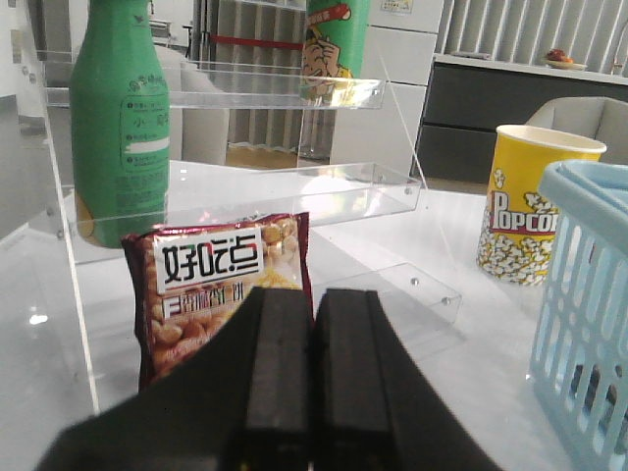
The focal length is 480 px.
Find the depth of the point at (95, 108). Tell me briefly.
Roughly 0.319 m from the viewpoint.

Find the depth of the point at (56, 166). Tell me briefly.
Roughly 0.325 m from the viewpoint.

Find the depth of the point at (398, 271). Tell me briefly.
Roughly 0.602 m from the viewpoint.

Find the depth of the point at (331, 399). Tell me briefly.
Roughly 0.074 m from the viewpoint.

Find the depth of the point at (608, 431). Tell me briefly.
Roughly 0.308 m from the viewpoint.

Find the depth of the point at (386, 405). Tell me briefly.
Roughly 0.074 m from the viewpoint.

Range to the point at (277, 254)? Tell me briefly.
About 0.374 m.

